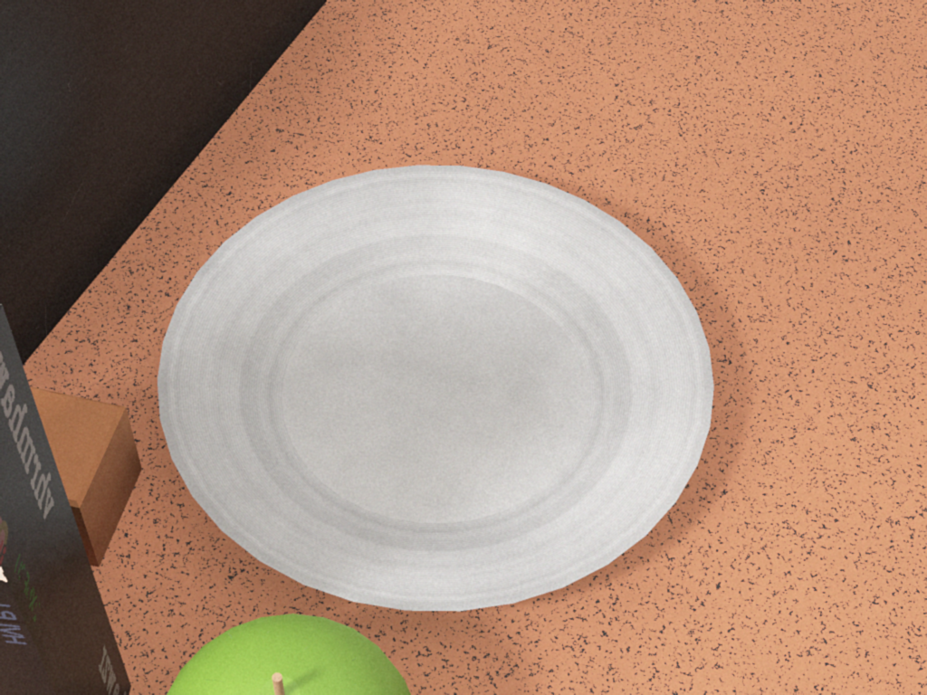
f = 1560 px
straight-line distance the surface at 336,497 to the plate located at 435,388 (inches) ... 2.1
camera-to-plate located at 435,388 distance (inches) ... 20.9
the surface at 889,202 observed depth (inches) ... 23.4
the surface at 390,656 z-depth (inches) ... 18.7
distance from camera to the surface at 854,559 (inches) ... 19.6
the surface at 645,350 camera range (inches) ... 21.0
